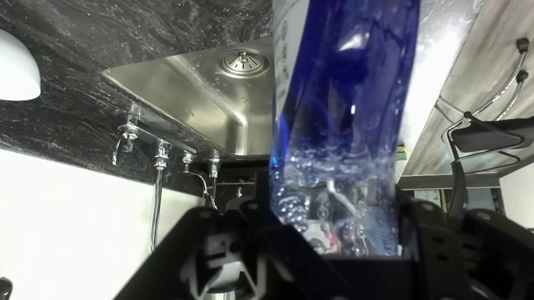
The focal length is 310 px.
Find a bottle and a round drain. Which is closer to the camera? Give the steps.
Bottle: pixel (349, 68), depth ≈ 13.1 cm
Round drain: pixel (243, 63), depth ≈ 67.1 cm
Depths: 13.1 < 67.1
Answer: bottle
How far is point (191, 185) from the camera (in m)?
0.869
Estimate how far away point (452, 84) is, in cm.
216.6
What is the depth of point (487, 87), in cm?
217.3
